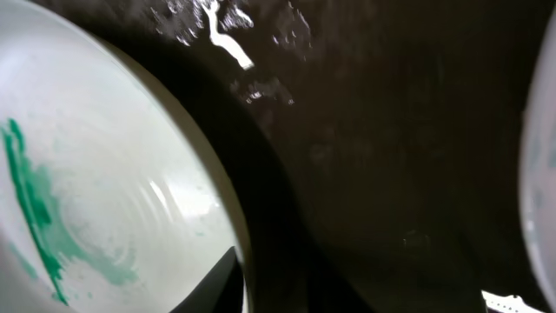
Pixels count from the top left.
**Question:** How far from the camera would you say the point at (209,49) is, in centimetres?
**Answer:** About 8.6 cm

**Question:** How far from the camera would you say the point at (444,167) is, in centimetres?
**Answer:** About 7.5 cm

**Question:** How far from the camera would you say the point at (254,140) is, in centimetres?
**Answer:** About 9.0 cm

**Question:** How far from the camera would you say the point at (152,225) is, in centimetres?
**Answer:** About 11.3 cm

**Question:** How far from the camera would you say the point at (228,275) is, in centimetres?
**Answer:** About 7.1 cm

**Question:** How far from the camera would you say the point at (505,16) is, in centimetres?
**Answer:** About 6.1 cm

